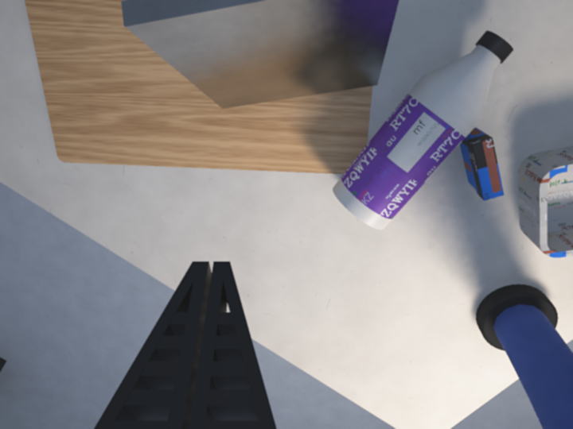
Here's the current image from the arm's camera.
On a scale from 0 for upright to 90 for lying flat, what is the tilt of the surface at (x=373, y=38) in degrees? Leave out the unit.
23
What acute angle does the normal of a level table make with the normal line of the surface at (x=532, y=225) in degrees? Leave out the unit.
90
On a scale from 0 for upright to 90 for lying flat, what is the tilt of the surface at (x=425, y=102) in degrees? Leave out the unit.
47
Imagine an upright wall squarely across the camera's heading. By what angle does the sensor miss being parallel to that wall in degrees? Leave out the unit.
66
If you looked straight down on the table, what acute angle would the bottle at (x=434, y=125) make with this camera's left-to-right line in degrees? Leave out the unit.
56
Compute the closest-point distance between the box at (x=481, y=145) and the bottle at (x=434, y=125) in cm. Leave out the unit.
0.7
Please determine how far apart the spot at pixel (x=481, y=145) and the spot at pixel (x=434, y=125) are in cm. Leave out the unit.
6.1
